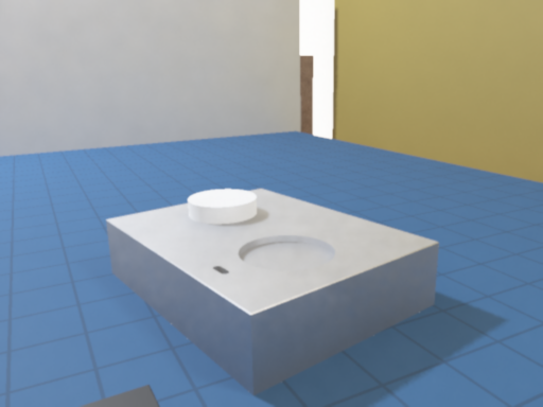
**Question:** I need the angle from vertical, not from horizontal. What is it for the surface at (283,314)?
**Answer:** About 0°

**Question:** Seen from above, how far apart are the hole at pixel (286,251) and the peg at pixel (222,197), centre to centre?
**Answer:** About 8 centimetres

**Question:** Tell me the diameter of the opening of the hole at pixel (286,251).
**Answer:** About 5 centimetres

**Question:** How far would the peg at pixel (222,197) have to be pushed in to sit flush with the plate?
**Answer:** About 1 centimetre

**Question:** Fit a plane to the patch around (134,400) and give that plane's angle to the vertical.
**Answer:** About 90°

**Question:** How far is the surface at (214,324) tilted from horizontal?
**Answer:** About 90°

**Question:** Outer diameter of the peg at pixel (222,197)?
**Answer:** About 5 centimetres

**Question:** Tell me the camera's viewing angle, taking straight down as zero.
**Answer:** About 74°

